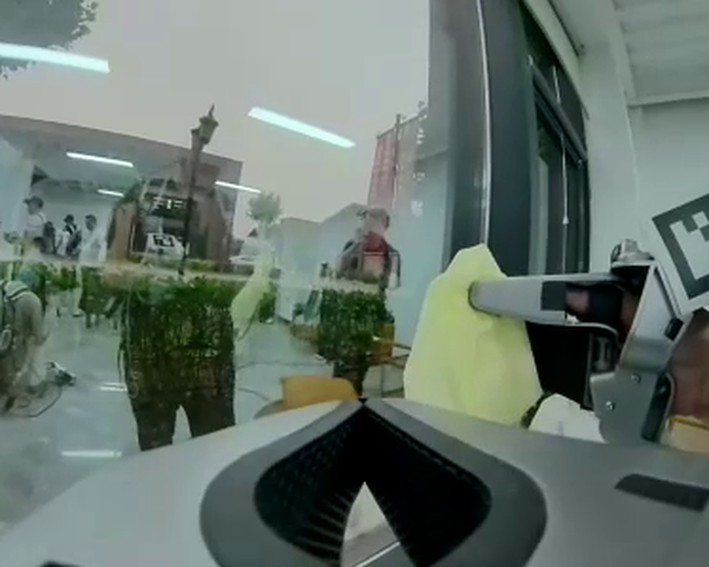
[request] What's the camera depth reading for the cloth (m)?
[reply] 0.211 m, roughly.
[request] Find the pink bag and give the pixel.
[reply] I'd need a view that shows the pink bag, and this one doesn't.
